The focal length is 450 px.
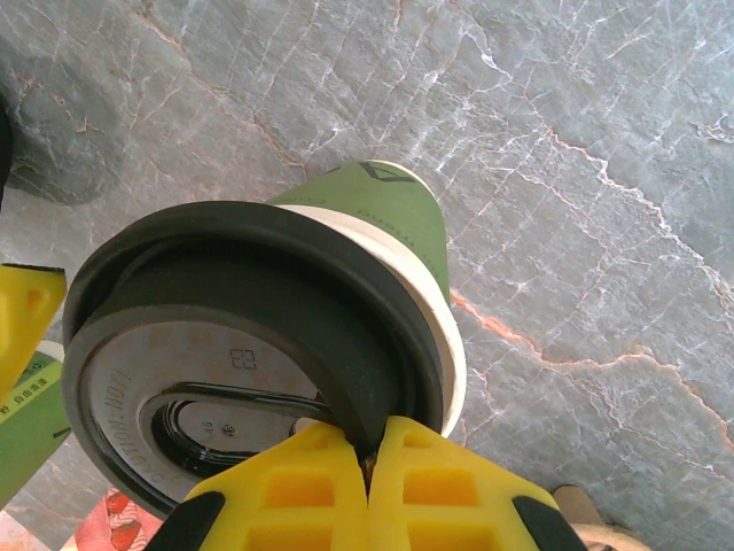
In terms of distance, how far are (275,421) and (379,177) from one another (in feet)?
0.310

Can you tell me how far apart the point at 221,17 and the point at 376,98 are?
7.3cm

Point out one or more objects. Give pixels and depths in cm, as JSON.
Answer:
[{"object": "black lid", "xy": [229, 299], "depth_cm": 7.4}]

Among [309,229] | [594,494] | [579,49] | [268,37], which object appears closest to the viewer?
[309,229]

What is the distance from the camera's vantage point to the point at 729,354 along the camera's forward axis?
7.95 inches

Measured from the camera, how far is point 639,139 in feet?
0.564

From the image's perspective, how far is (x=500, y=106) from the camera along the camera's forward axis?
7.01 inches

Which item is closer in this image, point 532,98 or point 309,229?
point 309,229

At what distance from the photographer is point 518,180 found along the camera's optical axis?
0.189m

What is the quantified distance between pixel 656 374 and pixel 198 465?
0.693 ft

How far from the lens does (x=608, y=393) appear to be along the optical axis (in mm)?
226

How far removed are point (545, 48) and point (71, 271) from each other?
280mm

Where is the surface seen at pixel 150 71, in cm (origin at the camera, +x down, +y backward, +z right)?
(-9.4, -20.5, -9.6)

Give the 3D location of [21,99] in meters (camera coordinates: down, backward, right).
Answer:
(-0.090, -0.227, -0.173)

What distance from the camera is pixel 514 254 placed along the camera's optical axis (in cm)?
20.4

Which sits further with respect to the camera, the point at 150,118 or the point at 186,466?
the point at 150,118

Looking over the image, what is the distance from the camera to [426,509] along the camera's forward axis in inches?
2.37

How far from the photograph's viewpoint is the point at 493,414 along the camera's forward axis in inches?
9.79
